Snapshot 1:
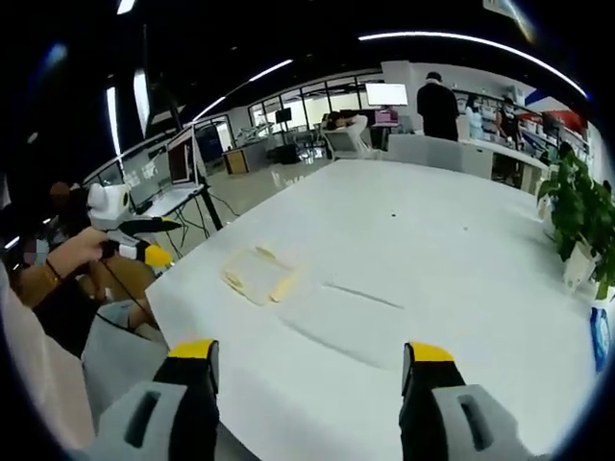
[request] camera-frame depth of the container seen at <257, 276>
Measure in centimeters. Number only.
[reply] 42.5
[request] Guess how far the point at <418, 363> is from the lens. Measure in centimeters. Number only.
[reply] 7.4
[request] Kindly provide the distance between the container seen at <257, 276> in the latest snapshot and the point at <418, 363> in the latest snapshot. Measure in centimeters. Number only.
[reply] 38.7
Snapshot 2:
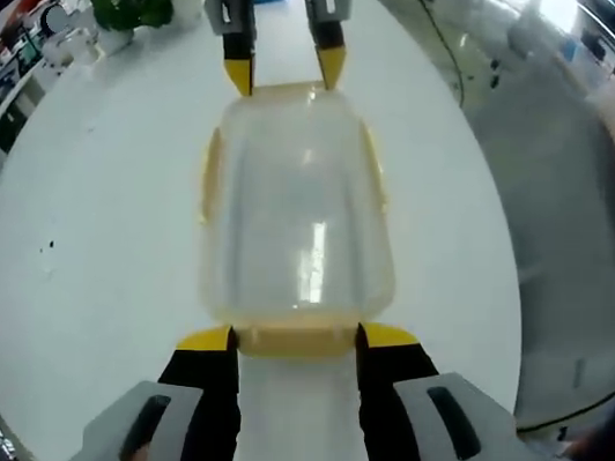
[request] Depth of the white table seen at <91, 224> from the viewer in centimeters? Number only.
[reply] 21.1
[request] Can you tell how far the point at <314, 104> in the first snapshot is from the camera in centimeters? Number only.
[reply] 481.6
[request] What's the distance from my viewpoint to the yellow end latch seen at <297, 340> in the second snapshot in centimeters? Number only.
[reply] 11.2
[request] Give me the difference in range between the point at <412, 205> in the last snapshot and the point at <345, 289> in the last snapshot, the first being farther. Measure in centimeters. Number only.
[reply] 3.7
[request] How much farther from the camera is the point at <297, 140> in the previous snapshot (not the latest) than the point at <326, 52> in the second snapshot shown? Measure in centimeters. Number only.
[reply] 468.4
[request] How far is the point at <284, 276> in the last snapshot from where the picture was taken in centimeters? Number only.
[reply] 19.0
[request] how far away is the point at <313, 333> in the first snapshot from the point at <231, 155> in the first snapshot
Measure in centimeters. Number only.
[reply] 517.8
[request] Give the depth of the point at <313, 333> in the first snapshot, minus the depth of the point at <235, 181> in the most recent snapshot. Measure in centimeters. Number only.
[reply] 7.7
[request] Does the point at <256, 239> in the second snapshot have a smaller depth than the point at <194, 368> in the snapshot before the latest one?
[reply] no
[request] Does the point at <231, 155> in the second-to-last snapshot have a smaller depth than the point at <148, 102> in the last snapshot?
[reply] no
